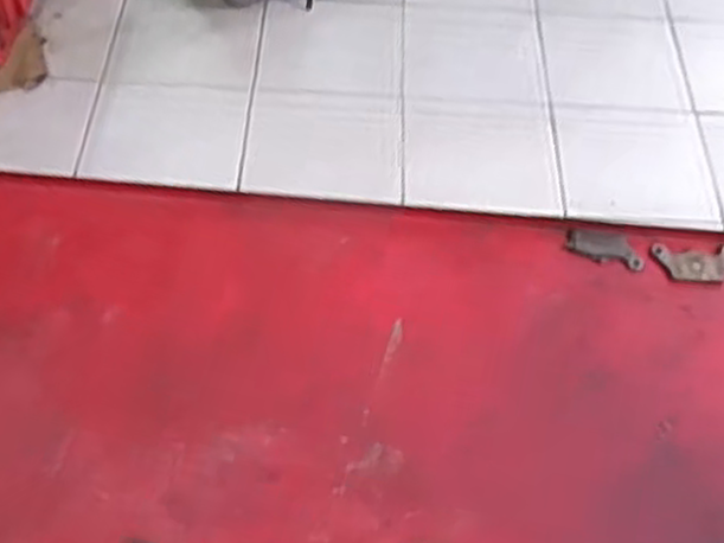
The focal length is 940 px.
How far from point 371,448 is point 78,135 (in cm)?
64.8

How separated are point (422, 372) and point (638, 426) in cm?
18.3

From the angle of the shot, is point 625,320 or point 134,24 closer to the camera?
point 625,320

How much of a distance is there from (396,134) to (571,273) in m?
0.416

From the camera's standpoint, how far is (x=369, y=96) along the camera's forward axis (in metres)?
1.247

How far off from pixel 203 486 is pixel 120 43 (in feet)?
2.496

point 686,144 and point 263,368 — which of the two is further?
point 686,144

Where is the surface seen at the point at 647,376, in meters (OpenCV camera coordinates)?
(0.244, 0.090, 0.797)

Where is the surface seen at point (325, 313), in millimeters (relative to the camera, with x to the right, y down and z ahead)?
(-32, 37, 823)

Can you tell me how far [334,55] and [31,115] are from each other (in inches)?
15.73

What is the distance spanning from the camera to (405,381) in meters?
0.790

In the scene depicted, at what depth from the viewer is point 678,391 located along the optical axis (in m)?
0.788

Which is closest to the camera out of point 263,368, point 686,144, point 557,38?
point 263,368

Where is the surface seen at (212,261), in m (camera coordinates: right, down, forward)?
(-0.133, -0.009, 0.849)

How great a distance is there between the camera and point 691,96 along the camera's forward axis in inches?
49.52

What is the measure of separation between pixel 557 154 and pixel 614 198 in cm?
9.7

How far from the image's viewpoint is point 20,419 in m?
0.752

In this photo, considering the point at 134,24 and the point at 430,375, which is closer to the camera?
the point at 430,375

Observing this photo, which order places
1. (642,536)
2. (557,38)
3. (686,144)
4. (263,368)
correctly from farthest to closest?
(557,38), (686,144), (263,368), (642,536)

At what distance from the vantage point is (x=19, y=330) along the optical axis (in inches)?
31.53

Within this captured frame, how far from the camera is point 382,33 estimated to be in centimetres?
131.3

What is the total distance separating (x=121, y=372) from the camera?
0.776m

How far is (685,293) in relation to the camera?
33.64 inches
